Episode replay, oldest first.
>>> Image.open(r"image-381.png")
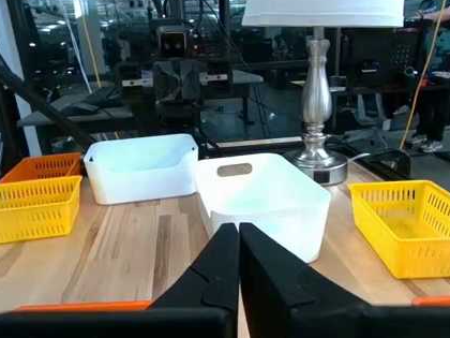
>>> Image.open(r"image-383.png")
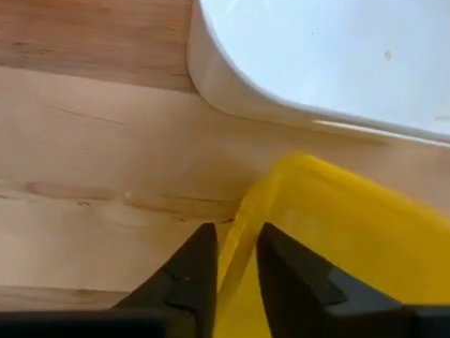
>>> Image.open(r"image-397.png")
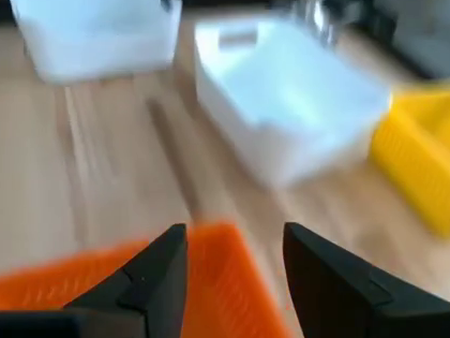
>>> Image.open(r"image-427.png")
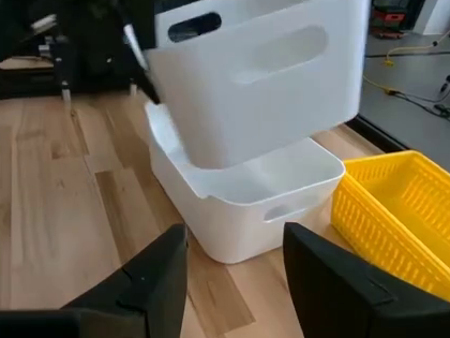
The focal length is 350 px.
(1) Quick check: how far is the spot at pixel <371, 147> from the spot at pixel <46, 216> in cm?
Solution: 46.5
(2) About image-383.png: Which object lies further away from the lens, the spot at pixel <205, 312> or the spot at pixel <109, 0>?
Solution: spot at pixel <109, 0>
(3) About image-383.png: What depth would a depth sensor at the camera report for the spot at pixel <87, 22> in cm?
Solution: 14.3
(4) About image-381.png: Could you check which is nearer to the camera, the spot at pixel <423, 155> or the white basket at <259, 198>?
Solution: white basket at <259, 198>
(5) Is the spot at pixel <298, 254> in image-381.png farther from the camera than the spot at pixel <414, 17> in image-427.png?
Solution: No
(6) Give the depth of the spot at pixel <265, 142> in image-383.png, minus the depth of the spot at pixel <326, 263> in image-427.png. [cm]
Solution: 8.5
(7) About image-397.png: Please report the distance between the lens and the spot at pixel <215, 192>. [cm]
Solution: 34.6
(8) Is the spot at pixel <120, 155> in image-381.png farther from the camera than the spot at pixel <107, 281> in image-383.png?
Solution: Yes
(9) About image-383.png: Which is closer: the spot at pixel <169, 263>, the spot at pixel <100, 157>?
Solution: spot at pixel <169, 263>
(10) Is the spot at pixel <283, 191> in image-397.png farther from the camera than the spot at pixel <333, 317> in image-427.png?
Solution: Yes
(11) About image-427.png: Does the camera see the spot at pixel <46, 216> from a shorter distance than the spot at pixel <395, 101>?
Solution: Yes
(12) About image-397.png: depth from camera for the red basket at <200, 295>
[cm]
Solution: 26.3
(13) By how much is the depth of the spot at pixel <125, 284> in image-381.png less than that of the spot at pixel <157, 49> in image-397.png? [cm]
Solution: 7.6
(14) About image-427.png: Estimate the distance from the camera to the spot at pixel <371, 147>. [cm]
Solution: 54.8
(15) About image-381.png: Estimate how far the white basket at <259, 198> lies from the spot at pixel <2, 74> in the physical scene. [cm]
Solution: 58.7
